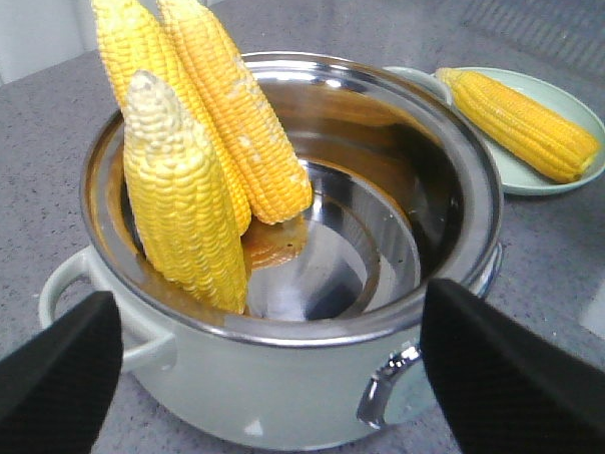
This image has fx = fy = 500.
**Question:** versus the white plate located at [521, 180], is the cob farther or closer in camera depth?
**Answer:** Closer.

**Question:** Which direction, right or left, gets the cob over to the white plate located at [521, 180]?
**Answer:** Right.

**Question:** If the gripper moves 0.15 m straight forward, do its fingertips undershoot the position level with the corn? (Y/N)
**Answer:** Y.

**Question:** In the wrist camera image, does the corn need to be moved right or left to be at the cob?
**Answer:** Left.

